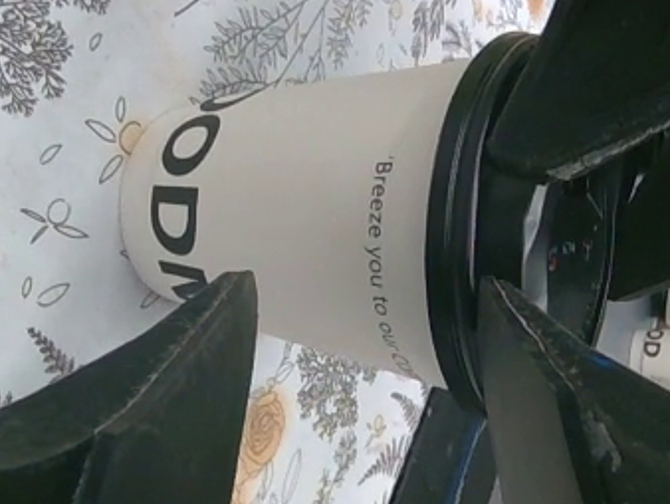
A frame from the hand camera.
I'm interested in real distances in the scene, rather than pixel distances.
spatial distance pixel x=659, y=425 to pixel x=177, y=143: 0.157 meters
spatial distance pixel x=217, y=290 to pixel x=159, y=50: 0.115 meters
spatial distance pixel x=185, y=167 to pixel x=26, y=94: 0.041 meters
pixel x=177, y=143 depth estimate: 0.208 meters
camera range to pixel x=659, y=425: 0.078 meters
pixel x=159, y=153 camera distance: 0.210 meters
